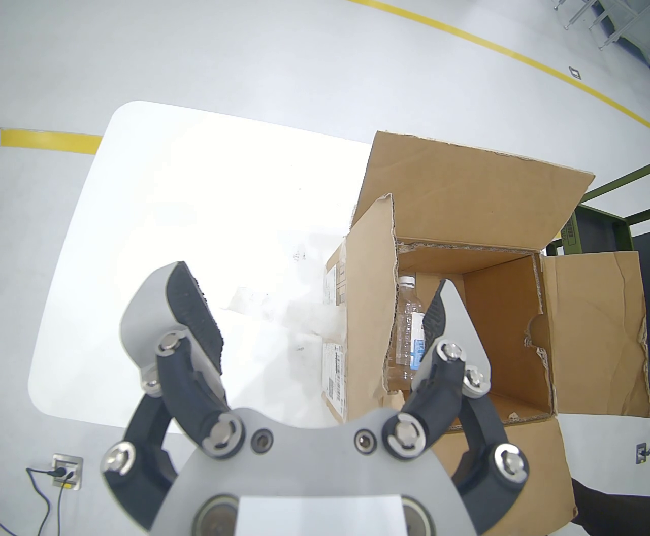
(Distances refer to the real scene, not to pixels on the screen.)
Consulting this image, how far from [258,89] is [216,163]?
1047 mm

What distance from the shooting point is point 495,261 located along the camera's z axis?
1.291 feet

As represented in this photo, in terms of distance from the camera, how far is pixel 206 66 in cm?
119.0

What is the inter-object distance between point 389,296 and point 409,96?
1.676 metres

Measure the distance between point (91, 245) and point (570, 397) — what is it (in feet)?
2.568

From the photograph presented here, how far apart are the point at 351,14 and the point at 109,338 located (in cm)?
213.5

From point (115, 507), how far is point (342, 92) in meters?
2.110

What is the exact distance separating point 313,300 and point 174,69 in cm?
147.3

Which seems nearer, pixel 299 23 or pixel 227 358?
pixel 227 358

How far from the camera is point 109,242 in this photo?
0.406 m

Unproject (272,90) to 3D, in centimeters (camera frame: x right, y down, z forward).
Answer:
(-22.9, -94.0, 122.9)

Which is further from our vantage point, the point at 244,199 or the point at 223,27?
the point at 223,27

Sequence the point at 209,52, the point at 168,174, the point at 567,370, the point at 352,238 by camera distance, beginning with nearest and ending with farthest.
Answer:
the point at 352,238, the point at 567,370, the point at 168,174, the point at 209,52

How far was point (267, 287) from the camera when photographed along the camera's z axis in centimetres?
43.6

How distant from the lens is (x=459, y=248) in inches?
13.35

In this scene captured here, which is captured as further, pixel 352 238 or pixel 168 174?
pixel 168 174

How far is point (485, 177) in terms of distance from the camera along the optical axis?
27.1 cm

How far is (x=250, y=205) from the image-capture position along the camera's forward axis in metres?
0.461

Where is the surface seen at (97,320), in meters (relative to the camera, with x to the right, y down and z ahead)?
(-0.360, 0.082, 0.380)

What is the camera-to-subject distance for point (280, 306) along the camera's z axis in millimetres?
432

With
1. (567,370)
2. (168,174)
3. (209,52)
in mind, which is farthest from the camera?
(209,52)

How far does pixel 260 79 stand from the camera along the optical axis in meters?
1.228

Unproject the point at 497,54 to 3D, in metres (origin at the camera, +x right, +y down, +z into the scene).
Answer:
(1.368, -1.633, 1.655)
